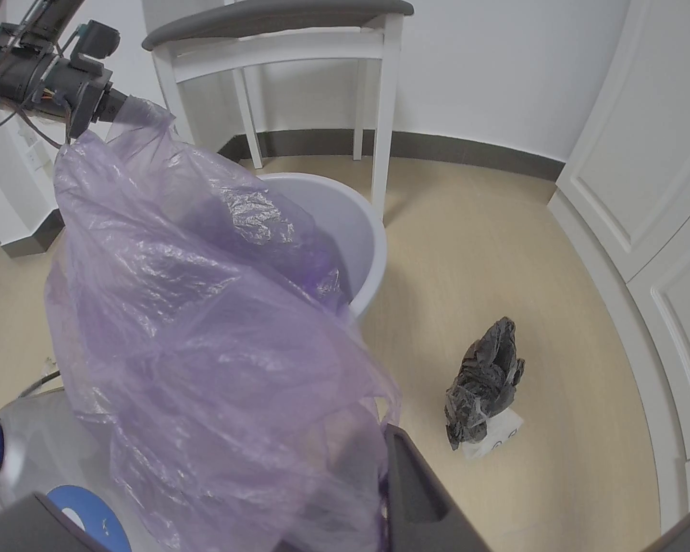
Distance of pixel [386, 116] from the lens? Use cm. Roughly is fine. Just the number.

37

Where along the depth axis is pixel [435, 325], counting from the camera? Use cm. Roughly is fine. Just the number.

41

How far away from the viewer does pixel [539, 439] sit? Use cm. Roughly is fine. Just the number.

27

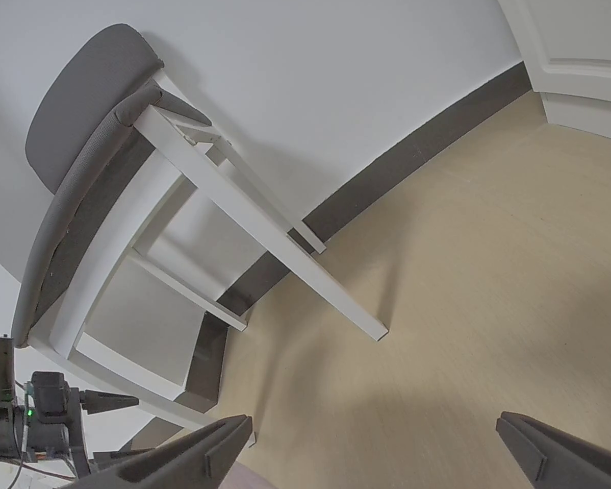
Distance of pixel [274, 419] from the lens? Use cm. Roughly is fine. Just the number.

43

Where along the depth axis is pixel [166, 119], counting from the camera? Use cm. Roughly is fine. Just the number.

24

How far away from the viewer does pixel [439, 325] sit? Use cm. Roughly is fine. Just the number.

33

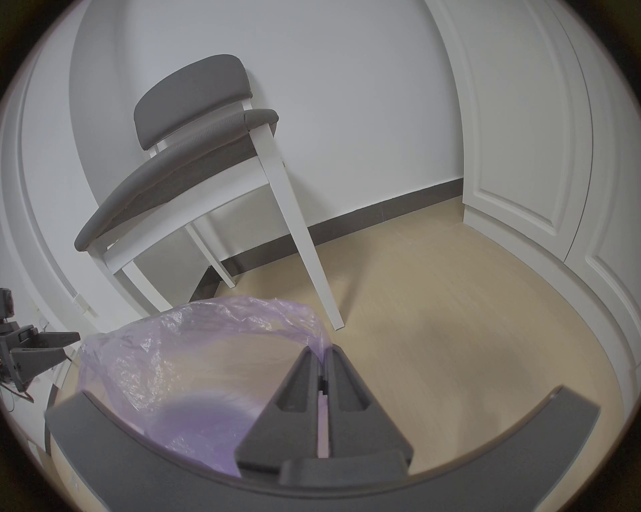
Distance of pixel [356, 195] from the lens? Use cm. Roughly is fine. Just the number.

65

Where along the depth axis is pixel [380, 194], counting from the camera? Use cm. Roughly is fine. Just the number.

67

How far away from the viewer does pixel [379, 282] sit? Use cm. Roughly is fine. Just the number.

47

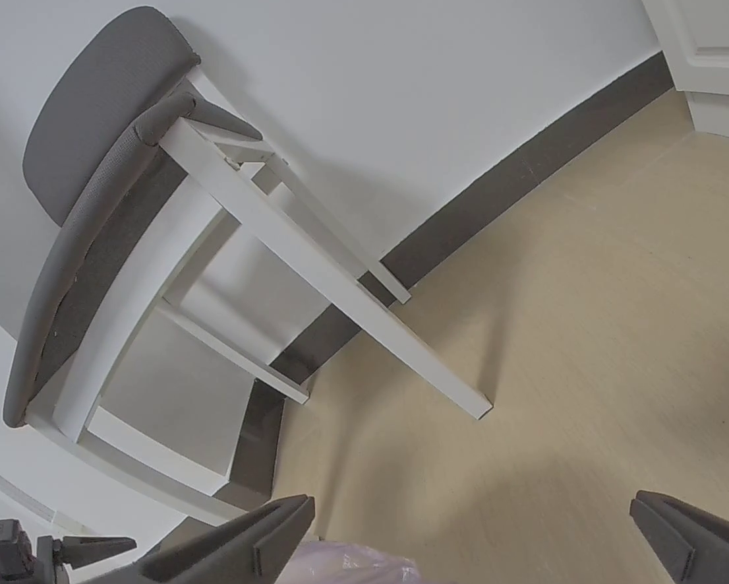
Distance of pixel [565, 550] from the lens? Use cm. Roughly is fine. Just the number.

21

Where along the depth axis is pixel [422, 249], counting from the camera? Use cm. Roughly is fine. Just the number.

71

How far away from the viewer does pixel [692, 420] sit? Use cm. Roughly is fine. Just the number.

19

